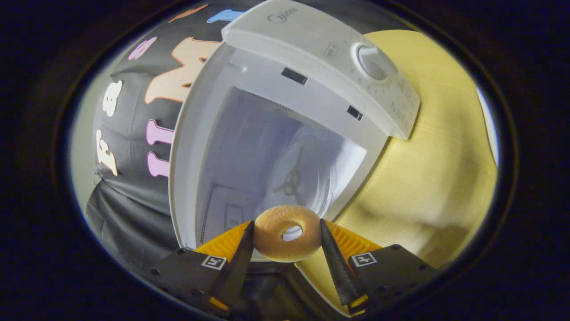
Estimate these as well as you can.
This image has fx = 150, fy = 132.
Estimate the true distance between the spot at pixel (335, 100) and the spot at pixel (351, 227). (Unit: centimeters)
Estimated: 20.5 centimeters.
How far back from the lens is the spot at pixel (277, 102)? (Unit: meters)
0.110 meters from the camera.
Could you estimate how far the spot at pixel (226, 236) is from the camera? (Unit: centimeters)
Depth: 9.8 centimeters.
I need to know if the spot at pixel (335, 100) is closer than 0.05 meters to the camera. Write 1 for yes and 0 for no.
0
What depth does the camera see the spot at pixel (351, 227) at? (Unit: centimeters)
I'd say 18.9 centimeters.
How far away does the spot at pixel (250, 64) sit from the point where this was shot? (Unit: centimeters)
8.3 centimeters or so.
